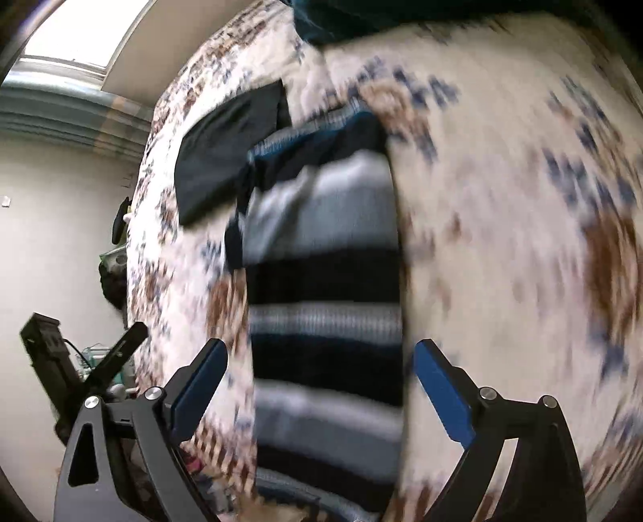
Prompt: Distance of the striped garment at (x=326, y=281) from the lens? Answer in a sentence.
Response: Relative to the camera, the striped garment at (x=326, y=281) sits at a depth of 12.8 inches.

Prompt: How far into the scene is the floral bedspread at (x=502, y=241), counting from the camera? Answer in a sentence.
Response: Relative to the camera, the floral bedspread at (x=502, y=241) sits at a depth of 9.5 inches.

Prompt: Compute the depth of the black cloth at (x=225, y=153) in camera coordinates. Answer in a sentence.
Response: The range from the camera to the black cloth at (x=225, y=153) is 19.4 inches.

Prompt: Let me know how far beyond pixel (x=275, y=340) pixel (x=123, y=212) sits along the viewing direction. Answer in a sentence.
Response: How much farther pixel (x=123, y=212) is than pixel (x=275, y=340) from the camera: 47.5 inches.

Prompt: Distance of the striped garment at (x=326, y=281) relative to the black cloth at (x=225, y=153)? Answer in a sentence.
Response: In the real scene, the black cloth at (x=225, y=153) and the striped garment at (x=326, y=281) are separated by 15.8 inches, point to point.

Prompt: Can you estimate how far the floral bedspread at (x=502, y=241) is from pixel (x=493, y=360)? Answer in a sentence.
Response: The distance of pixel (x=493, y=360) from the floral bedspread at (x=502, y=241) is about 5.8 inches.

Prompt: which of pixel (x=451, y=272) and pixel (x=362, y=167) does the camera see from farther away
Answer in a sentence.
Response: As for pixel (x=451, y=272) and pixel (x=362, y=167), the farther away is pixel (x=362, y=167).

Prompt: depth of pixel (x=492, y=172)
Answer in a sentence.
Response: The camera sees pixel (x=492, y=172) at a depth of 9.8 inches.

